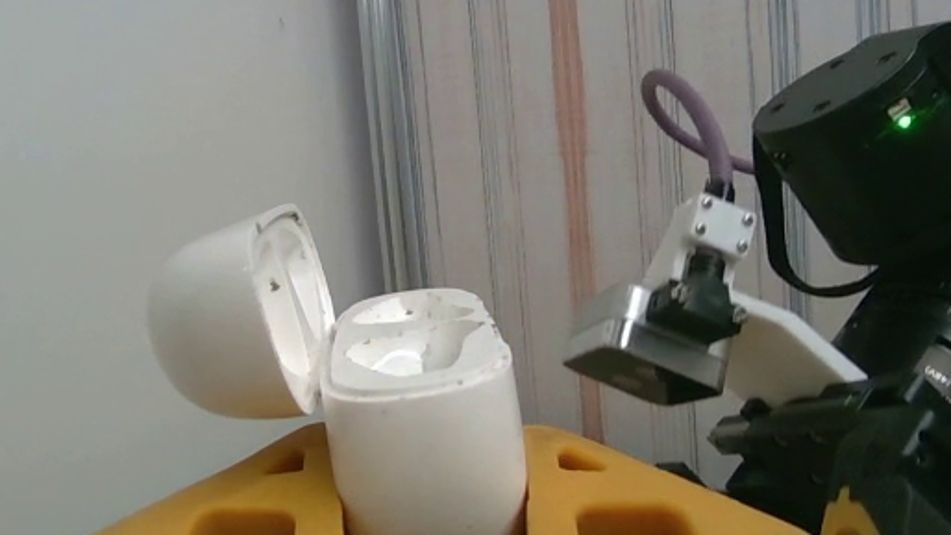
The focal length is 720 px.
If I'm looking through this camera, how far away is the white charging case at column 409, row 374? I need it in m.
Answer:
0.069 m.
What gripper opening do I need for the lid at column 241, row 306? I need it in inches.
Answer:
0.9 in.
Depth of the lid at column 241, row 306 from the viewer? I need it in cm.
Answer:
7.4 cm.
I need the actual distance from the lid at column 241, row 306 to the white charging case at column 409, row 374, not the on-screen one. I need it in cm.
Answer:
1.9 cm.
